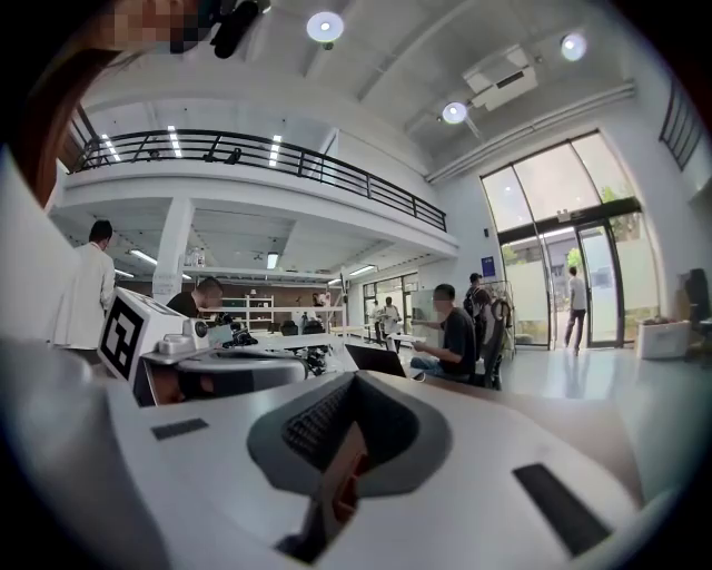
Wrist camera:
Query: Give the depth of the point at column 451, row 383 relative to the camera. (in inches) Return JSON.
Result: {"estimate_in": 25.9}
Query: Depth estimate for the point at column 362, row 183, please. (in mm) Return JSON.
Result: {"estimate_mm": 2777}
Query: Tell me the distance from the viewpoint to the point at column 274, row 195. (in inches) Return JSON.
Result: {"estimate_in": 67.5}
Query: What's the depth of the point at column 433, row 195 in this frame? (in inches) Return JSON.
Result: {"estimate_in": 161.9}
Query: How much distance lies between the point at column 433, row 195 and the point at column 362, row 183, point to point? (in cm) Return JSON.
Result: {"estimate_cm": 249.7}
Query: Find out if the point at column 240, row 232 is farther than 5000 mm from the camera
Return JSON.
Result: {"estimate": false}
